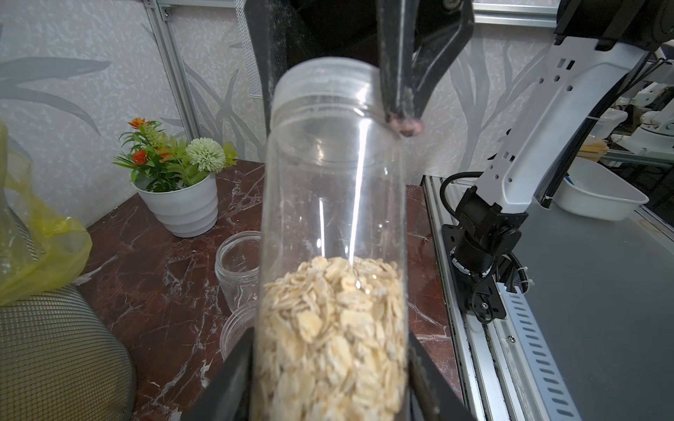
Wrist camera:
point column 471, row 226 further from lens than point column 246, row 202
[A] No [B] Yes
A

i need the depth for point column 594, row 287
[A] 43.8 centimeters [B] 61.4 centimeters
A

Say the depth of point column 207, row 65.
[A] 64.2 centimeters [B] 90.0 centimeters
A

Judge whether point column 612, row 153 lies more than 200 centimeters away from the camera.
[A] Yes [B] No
B

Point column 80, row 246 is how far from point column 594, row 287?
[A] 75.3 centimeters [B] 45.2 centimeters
A

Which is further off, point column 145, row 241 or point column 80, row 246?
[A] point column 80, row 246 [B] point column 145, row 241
B

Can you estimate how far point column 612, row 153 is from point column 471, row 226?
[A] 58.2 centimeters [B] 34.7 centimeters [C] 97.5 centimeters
C

